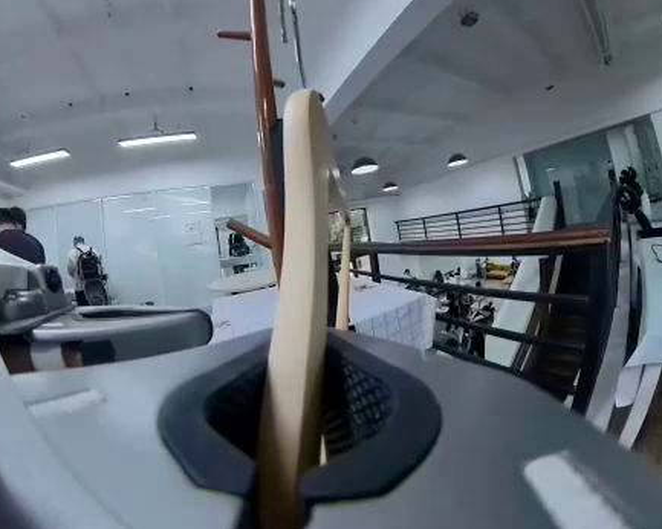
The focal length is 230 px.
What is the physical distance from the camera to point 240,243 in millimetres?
5022

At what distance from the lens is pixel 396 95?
11.101ft

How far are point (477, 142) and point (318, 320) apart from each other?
6352mm

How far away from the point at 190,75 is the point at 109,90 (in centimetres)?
136.8

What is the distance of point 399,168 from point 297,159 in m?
6.822

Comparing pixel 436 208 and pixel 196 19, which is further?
pixel 436 208

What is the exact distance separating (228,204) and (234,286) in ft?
9.807

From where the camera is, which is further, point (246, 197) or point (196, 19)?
point (246, 197)

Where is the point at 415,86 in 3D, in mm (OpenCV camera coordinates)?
(1564, -3012, 3167)

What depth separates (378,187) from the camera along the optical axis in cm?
660.1

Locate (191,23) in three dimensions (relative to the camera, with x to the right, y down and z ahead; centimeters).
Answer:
(-153.0, -261.5, 139.6)

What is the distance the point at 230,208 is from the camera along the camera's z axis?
4378 millimetres

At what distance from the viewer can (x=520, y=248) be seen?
0.737m

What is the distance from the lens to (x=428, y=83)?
3104 mm

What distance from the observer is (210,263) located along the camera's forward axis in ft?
13.506

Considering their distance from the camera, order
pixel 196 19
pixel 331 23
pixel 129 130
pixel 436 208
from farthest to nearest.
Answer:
pixel 436 208 → pixel 129 130 → pixel 196 19 → pixel 331 23

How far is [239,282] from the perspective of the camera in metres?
2.225
